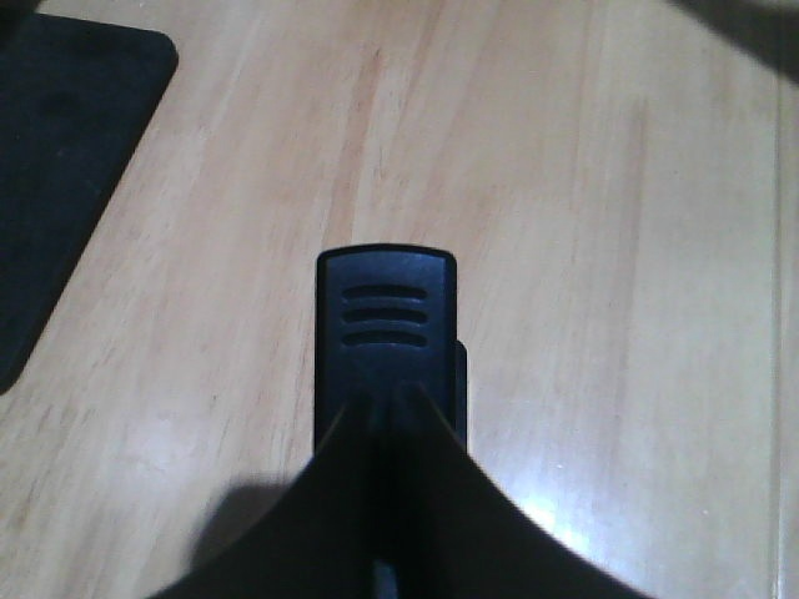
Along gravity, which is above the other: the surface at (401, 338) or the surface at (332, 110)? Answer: It's the surface at (401, 338).
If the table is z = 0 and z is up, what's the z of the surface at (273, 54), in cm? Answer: It's 0.0 centimeters up.
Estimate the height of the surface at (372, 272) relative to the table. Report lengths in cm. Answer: It's 8.7 centimeters up.
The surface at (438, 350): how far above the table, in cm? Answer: Its height is 8.5 centimeters.
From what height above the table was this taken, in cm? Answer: The camera is at 21.1 centimeters.
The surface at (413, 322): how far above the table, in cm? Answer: It's 8.6 centimeters up.
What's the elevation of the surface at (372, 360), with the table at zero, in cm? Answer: It's 8.1 centimeters up.
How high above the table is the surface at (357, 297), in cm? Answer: It's 8.5 centimeters up.
